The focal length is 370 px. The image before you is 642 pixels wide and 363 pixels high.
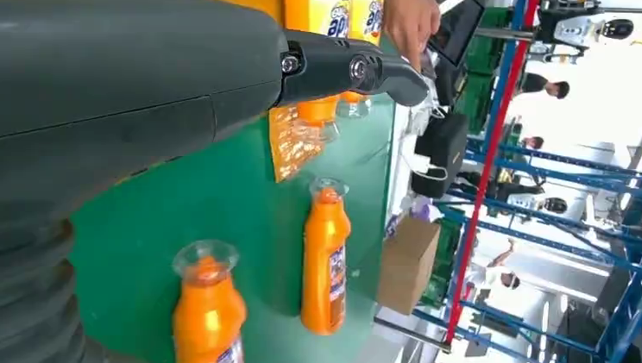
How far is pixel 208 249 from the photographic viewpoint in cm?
39.4

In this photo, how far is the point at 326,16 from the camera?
38.9 cm

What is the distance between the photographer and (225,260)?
39.3 centimetres

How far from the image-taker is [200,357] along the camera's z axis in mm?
381

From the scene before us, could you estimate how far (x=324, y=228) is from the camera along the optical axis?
0.550 m

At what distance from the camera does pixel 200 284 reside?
375mm

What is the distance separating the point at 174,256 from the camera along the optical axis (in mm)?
378
